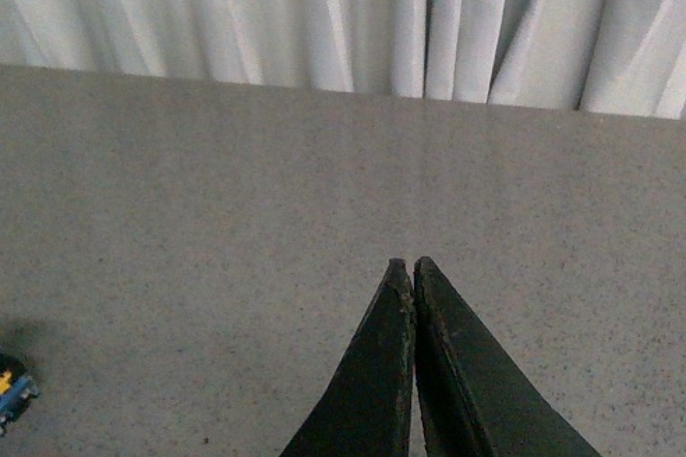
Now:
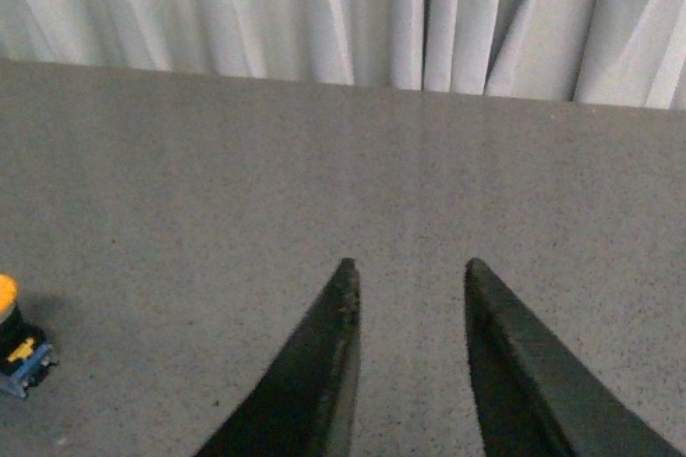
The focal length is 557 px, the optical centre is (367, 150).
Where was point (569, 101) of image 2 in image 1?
[576, 110]
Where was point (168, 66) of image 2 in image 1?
[162, 71]
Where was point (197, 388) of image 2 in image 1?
[185, 423]
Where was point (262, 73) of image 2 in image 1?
[259, 79]
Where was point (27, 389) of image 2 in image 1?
[4, 424]
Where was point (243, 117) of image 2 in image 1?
[238, 126]
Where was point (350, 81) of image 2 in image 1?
[350, 88]
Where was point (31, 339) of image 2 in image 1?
[8, 373]
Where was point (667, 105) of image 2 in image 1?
[677, 115]
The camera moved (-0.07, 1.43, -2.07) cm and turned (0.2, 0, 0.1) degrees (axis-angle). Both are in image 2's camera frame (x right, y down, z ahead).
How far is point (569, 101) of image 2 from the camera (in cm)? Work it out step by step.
Match in image 1: (576, 110)
Lens distortion: small
Without the rotation = (576, 110) rotated by (-0.2, 0, -0.1) degrees = (576, 112)
Shift in y = 112 - 101 = 11 px
Pixels from centre = 112 - 150 = -38 px
Depth = (focal length × move down - pixels from centre × move ahead) / shift = (557 × 1.43 - (-38) × (-2.07)) / 11 = (796.51 - 78.66) / 11 = 717.85 / 11 = 65.3 cm
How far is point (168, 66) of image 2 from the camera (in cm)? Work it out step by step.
Match in image 1: (162, 71)
Lens distortion: small
Without the rotation = (162, 71) rotated by (-0.2, 0, -0.1) degrees = (162, 73)
Shift in y = 73 - 66 = 7 px, too small to triangulate
Estimated depth ≈ 77.4 cm
